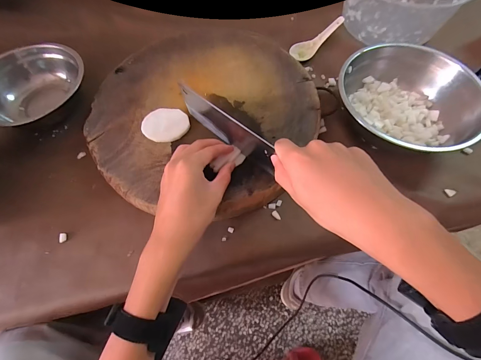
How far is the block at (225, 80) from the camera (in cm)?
43.9
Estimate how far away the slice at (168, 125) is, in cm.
40.1
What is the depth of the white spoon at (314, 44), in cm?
52.0
